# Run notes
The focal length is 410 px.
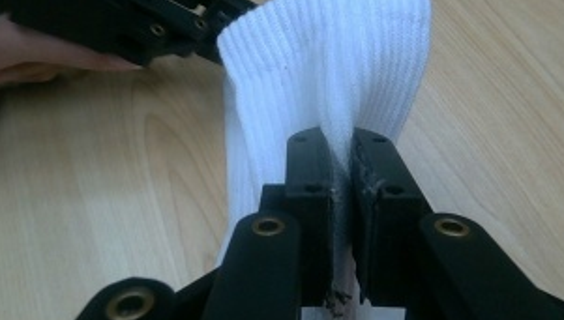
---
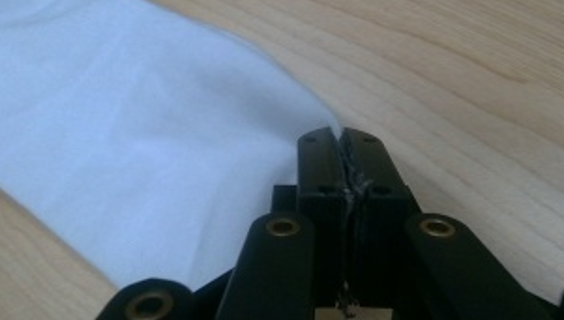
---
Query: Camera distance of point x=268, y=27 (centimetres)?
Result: ~15.5 cm.
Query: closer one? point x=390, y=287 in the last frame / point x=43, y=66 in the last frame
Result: Point x=390, y=287 in the last frame.
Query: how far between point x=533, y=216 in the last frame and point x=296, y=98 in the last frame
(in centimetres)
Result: ~8.0 cm.
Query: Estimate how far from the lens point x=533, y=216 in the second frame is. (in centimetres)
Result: ~12.0 cm.
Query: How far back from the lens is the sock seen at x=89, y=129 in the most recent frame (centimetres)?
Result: ~14.9 cm.
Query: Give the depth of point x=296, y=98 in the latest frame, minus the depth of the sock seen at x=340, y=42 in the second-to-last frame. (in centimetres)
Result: 2.8 cm.
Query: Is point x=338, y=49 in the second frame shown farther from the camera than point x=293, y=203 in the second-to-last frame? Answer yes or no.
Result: Yes.
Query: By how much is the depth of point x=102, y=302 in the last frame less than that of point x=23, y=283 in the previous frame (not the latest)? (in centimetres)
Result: 6.3 cm.
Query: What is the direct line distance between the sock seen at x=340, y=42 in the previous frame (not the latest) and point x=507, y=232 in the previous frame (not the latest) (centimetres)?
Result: ~14.1 cm.
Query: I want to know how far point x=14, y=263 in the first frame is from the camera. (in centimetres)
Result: ~20.0 cm.
